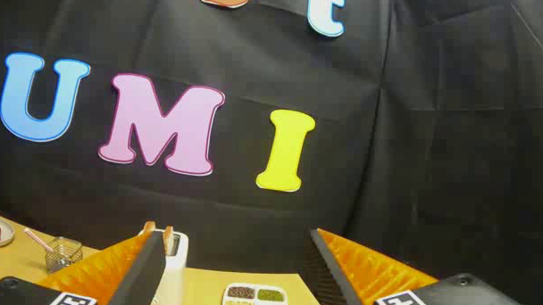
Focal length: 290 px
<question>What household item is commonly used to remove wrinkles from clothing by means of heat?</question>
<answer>A clothes iron</answer>
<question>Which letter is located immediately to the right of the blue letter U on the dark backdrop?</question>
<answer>The pink letter M is immediately to the right of the blue letter U.</answer>
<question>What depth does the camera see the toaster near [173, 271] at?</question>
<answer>About 50.5cm from the camera.</answer>
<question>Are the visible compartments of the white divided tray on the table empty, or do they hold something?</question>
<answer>They hold something</answer>
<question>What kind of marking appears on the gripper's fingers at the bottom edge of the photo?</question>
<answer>Black-and-white square markers</answer>
